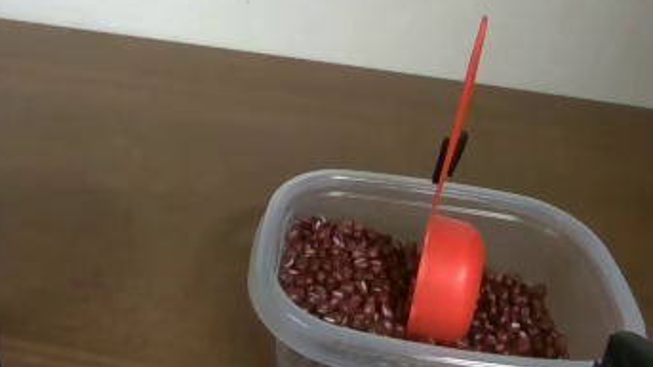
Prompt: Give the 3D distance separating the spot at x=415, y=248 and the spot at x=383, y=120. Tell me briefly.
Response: Approximately 23.1 centimeters.

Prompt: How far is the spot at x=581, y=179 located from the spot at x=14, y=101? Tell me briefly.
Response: About 45.1 centimeters, straight-line.

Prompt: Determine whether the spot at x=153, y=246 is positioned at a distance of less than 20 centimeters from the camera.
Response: No.

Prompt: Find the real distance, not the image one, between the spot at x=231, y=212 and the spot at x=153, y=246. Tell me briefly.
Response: Somewhere around 5.7 centimeters.

